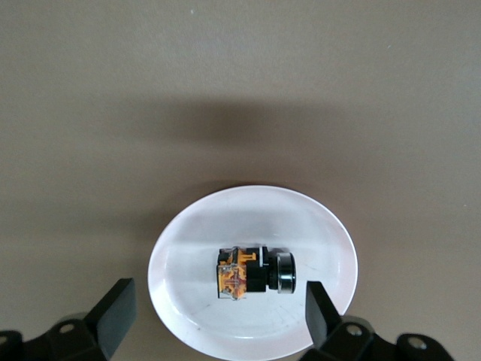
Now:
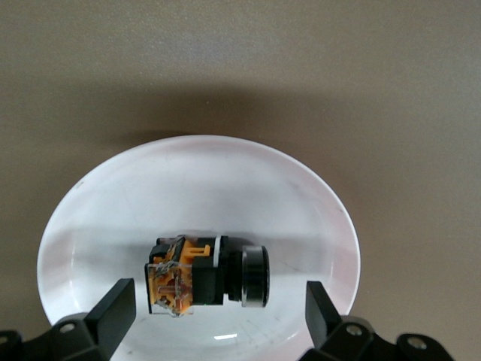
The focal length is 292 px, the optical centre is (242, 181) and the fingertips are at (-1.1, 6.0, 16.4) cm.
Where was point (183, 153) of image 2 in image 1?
[236, 194]
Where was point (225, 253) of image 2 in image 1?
[266, 257]
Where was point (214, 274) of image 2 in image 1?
[260, 271]
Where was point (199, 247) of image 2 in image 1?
[248, 254]
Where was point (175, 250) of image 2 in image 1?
[233, 256]
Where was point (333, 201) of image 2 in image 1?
[336, 223]
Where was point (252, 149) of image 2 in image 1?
[282, 191]
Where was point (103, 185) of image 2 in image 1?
[187, 216]
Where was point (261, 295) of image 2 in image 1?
[291, 286]
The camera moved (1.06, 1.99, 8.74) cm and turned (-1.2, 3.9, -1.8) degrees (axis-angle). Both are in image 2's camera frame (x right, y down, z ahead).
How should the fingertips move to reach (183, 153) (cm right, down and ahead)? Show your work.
Match in image 1: (236, 194)
Lens distortion: small
Without the rotation = (236, 194) rotated by (1.2, -3.9, 1.8) degrees = (216, 187)
Shift in y = 187 - 153 = 34 px
Pixels from centre = 187 - 181 = 6 px
Depth = (focal length * move down - pixels from centre * move ahead) / shift = (292 * 1.99 - 6 * 8.74) / 34 = (581.08 - 52.44) / 34 = 528.64 / 34 = 15.5 cm
Right of the camera = (x - centre x) * depth / focal length = (183 - 242) * 15.5 / 292 = -3.1 cm
Down from the camera = (y - centre y) * depth / focal length = (153 - 181) * 15.5 / 292 = -1.5 cm
From the fingertips = (right, down, depth) - fingertips = (-3.1, -1.5, 15.5) - (-1.1, 6.0, 16.4) = (-2.0, -7.5, -0.9) cm
If I closed now, would that point be between the fingertips? no
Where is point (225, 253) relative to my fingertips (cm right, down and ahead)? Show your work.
Match in image 1: (266, 257)
Lens distortion: small
Without the rotation = (266, 257) rotated by (1.2, -3.9, 1.8) degrees = (244, 251)
Shift in x = 244 - 225 = 19 px
Pixels from centre = 244 - 242 = 2 px
Depth = (focal length * move right - pixels from centre * move ahead) / shift = (292 * 1.06 - 2 * 8.74) / 19 = (309.52 - 17.48) / 19 = 292.04 / 19 = 15.4 cm
Right of the camera = (x - centre x) * depth / focal length = (225 - 242) * 15.4 / 292 = -0.9 cm
Down from the camera = (y - centre y) * depth / focal length = (253 - 181) * 15.4 / 292 = 3.8 cm
From the fingertips = (right, down, depth) - fingertips = (-0.9, 3.8, 15.4) - (-1.1, 6.0, 16.4) = (0.2, -2.2, -1.0) cm
If I closed now, would that point be between the fingertips? no
